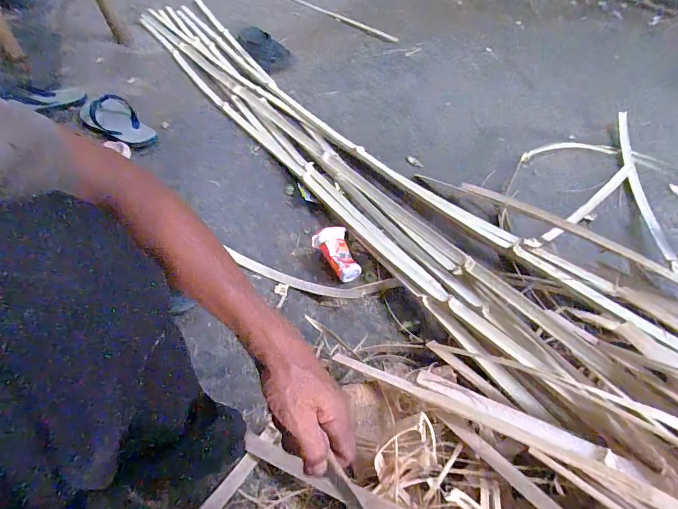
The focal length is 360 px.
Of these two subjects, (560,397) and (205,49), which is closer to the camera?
(560,397)

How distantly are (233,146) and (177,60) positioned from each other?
1.639 feet

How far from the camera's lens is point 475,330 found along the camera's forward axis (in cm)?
51.7

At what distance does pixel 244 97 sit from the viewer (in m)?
1.01

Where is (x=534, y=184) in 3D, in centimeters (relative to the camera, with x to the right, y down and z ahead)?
(48.7, -17.4, 90.0)

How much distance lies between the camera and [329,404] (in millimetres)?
321

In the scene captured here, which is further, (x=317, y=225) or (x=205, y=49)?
(x=205, y=49)

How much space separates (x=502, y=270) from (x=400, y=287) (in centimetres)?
18.4

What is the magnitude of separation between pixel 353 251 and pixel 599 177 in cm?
63.1

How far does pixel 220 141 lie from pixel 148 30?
2.371 ft

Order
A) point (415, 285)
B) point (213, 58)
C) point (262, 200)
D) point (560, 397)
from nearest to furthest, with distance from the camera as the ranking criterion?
point (560, 397) < point (415, 285) < point (262, 200) < point (213, 58)

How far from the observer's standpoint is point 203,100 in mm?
1081

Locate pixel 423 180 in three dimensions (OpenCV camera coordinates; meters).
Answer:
(0.194, -0.169, 0.832)

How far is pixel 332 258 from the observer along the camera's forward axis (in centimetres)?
63.5

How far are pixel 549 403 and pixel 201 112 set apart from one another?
42.40 inches

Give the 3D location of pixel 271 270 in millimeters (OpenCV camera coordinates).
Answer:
(-127, 31, 681)

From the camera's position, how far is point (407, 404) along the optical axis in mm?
467

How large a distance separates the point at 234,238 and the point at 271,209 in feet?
0.36

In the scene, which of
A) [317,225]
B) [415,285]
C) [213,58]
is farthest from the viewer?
[213,58]

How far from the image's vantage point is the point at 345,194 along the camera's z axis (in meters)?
0.79

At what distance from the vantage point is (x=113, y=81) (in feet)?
3.68

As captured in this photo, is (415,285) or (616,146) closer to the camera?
(415,285)

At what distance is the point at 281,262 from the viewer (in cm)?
70.5
